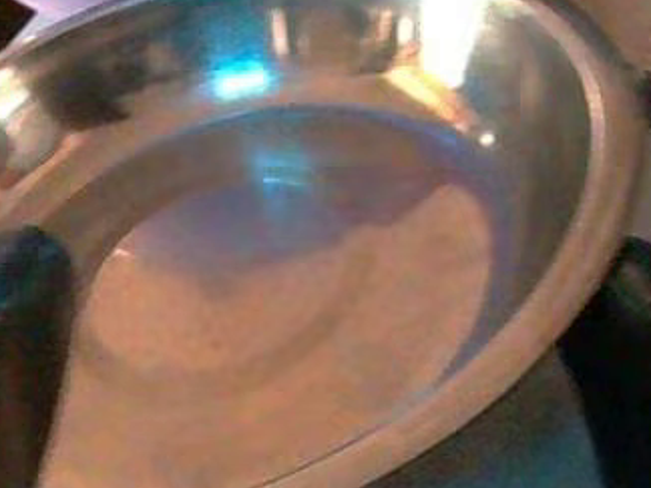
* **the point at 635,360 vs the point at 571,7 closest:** The point at 635,360
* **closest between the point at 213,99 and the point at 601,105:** The point at 601,105
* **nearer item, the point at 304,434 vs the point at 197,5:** The point at 304,434
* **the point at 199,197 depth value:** 17cm
